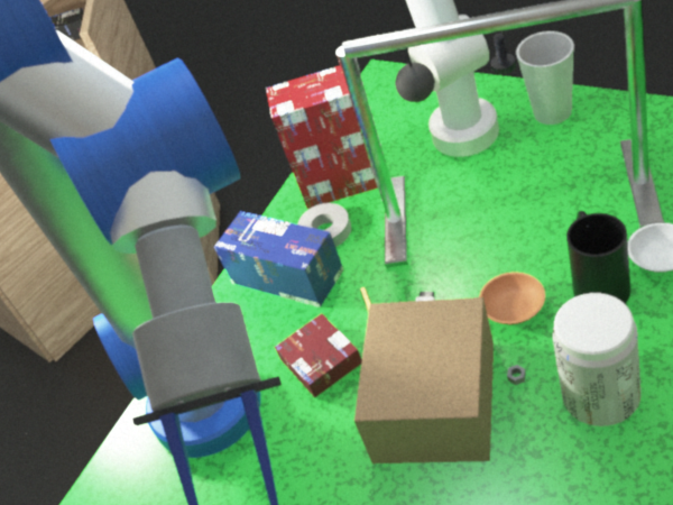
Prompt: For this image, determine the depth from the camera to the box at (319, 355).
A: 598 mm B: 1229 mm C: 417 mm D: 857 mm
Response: B

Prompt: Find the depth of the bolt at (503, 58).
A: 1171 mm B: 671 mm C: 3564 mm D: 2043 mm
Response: A

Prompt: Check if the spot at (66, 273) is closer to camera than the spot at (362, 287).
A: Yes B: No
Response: B

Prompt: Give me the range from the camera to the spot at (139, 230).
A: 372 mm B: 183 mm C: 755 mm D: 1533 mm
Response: C

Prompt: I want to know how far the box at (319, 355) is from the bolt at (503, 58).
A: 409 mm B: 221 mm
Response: A

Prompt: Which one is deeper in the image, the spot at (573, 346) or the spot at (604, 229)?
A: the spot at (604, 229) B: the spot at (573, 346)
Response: A

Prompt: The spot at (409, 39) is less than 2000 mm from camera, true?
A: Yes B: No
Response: A

